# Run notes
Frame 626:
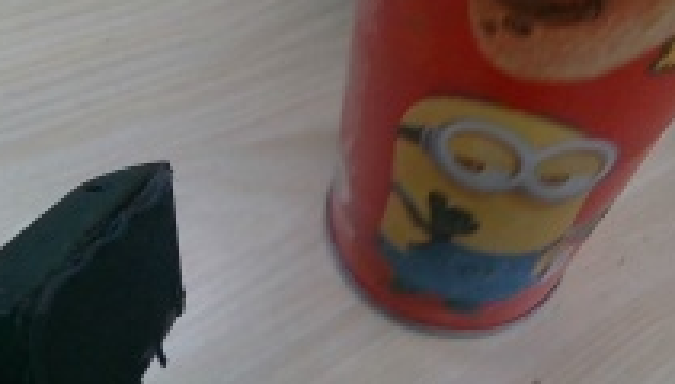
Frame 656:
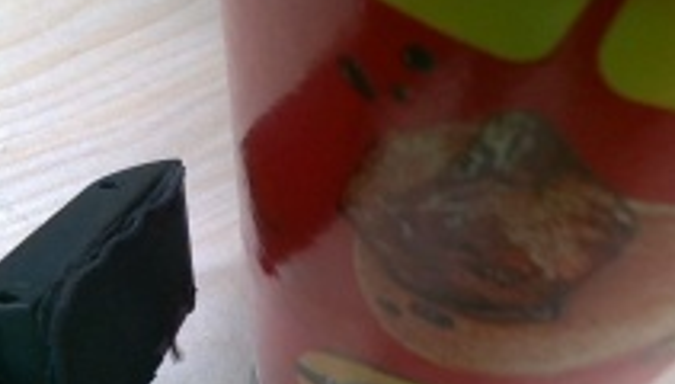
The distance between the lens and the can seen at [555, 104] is 0.042 meters.
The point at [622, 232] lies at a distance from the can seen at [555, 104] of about 0.018 meters.
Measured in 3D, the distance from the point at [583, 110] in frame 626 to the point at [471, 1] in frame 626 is 0.025 meters.
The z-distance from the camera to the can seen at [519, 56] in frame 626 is 0.099 meters.
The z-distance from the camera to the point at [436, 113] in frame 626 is 0.117 meters.
